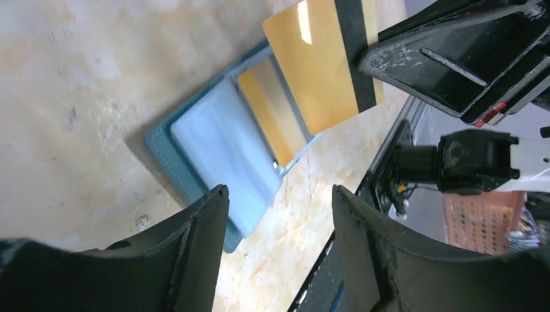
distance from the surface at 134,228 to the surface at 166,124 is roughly sixty millimetres
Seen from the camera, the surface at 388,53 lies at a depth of one hundred fifty millimetres.
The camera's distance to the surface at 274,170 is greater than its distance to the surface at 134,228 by seventy-five millimetres.
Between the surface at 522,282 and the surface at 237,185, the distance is one hundred sixty-four millimetres.
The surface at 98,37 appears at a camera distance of one hundred thirty-nine millimetres.
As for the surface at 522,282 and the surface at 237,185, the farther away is the surface at 237,185.
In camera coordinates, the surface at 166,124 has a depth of one hundred fifty-seven millimetres.
